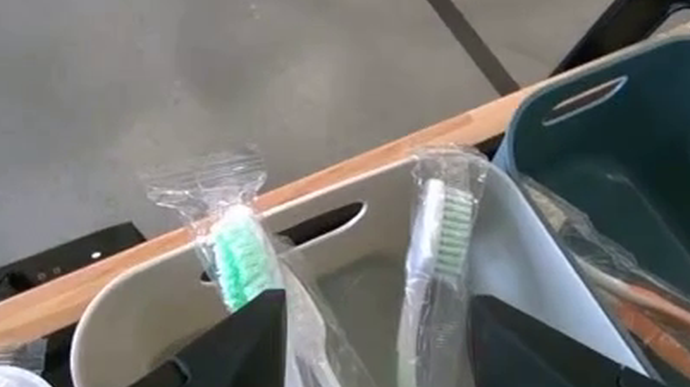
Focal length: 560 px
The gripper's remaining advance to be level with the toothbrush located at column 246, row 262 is 0.042 meters.
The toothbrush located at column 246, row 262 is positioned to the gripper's left.
